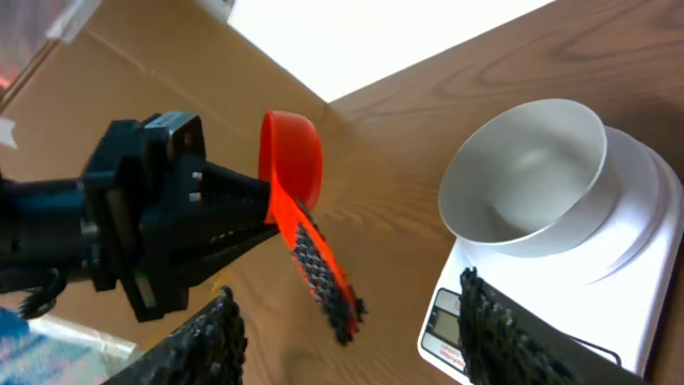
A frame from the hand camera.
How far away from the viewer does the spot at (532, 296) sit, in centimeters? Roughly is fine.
~24 centimeters
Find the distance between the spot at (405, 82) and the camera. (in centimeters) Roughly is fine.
~67 centimeters
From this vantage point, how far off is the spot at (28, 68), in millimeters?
~731 millimeters
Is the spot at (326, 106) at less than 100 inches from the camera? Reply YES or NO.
YES
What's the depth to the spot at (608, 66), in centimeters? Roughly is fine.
~32 centimeters
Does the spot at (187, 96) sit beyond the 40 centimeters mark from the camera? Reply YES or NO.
YES
